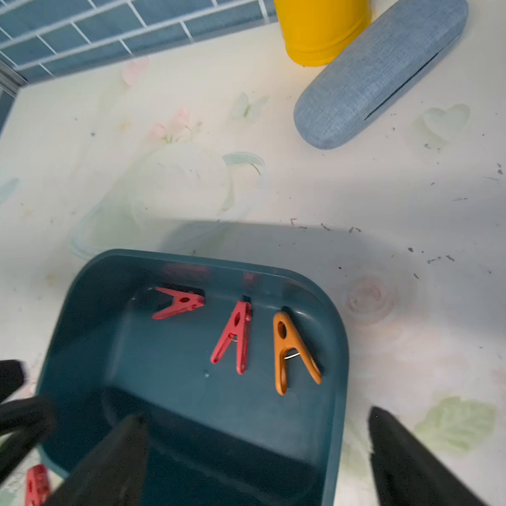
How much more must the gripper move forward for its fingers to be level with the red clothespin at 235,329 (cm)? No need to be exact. 14cm
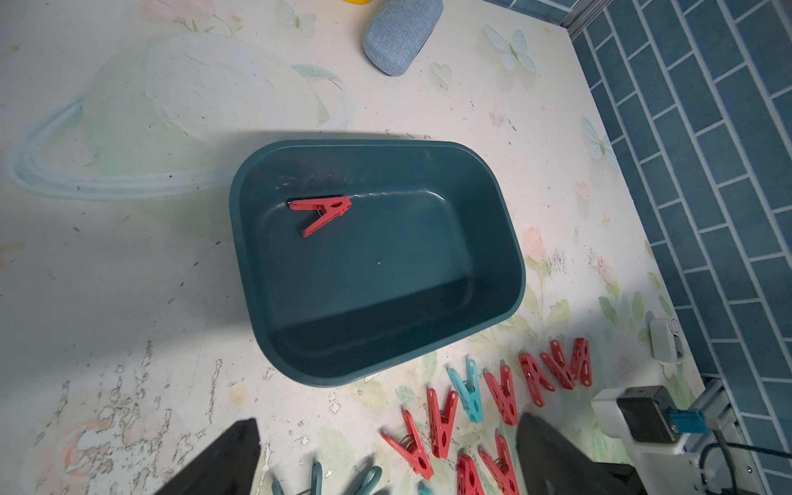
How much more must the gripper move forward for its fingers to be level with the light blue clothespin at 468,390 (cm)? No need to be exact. 14cm
